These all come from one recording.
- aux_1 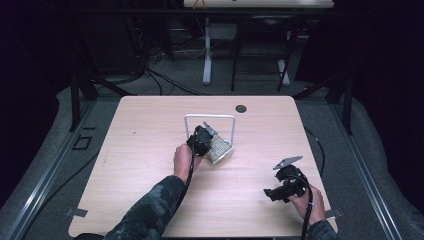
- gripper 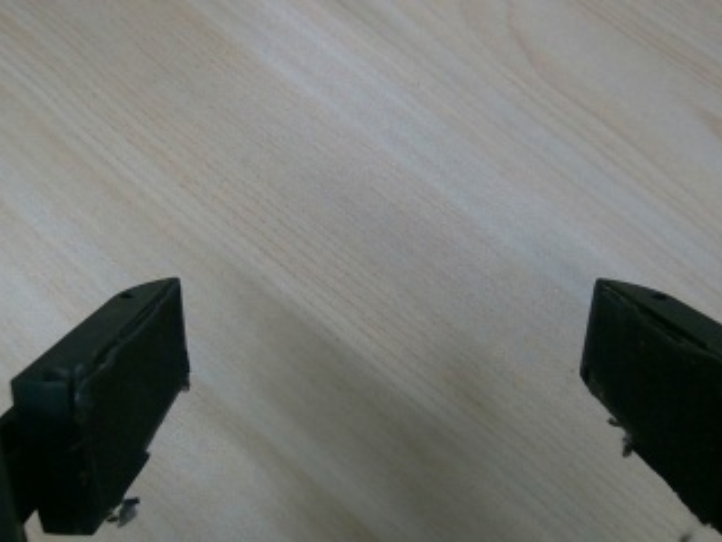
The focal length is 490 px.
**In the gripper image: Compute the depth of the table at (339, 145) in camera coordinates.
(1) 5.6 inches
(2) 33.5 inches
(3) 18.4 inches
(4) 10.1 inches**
(1) 5.6 inches

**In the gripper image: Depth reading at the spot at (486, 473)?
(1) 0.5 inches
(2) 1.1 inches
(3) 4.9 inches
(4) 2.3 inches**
(3) 4.9 inches

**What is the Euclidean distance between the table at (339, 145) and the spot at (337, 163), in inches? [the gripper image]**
0.2 inches

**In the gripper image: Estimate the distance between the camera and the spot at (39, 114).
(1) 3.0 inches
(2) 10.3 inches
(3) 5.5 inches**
(3) 5.5 inches

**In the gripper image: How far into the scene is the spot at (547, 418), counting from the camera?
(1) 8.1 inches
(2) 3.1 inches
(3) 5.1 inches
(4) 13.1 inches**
(3) 5.1 inches

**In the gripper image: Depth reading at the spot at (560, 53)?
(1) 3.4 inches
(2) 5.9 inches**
(2) 5.9 inches

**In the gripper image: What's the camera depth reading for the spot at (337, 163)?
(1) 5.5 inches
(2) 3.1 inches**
(1) 5.5 inches

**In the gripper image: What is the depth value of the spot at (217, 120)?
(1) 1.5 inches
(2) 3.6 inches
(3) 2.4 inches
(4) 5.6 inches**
(4) 5.6 inches

